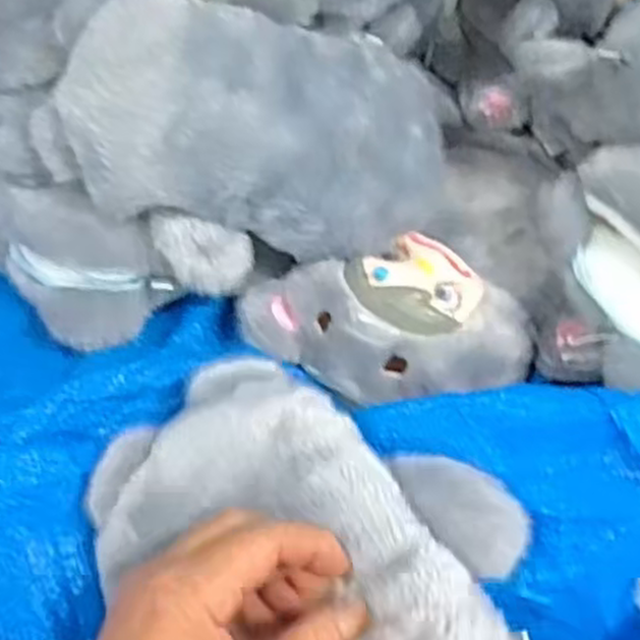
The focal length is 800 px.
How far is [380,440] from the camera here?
339 millimetres

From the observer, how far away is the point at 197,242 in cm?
36.1

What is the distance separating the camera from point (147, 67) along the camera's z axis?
1.117ft

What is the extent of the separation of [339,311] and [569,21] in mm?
209

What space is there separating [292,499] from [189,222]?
0.430 ft

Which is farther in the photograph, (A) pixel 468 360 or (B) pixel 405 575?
(A) pixel 468 360

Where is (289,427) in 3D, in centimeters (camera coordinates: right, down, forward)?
(-1.2, 4.3, 32.1)

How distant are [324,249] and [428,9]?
0.184 metres

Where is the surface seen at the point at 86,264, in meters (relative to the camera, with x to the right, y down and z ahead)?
(-0.107, -0.026, 0.363)

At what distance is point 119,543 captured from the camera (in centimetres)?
31.2

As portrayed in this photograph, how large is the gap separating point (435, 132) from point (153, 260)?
0.151 m

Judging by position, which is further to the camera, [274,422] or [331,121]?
[331,121]

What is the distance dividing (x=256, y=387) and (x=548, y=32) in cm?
25.8

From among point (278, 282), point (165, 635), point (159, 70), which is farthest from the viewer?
point (278, 282)

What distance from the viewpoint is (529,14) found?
42.3cm

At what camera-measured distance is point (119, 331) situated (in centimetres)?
36.9

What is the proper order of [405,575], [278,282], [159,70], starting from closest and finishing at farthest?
1. [405,575]
2. [159,70]
3. [278,282]

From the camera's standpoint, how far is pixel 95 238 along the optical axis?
1.173 ft

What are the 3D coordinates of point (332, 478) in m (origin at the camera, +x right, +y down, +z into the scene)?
(0.005, 0.061, 0.310)

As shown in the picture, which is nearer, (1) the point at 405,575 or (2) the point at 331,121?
(1) the point at 405,575

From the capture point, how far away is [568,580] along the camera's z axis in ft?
1.035

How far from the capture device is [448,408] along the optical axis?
332 mm

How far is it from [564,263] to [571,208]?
0.025 metres
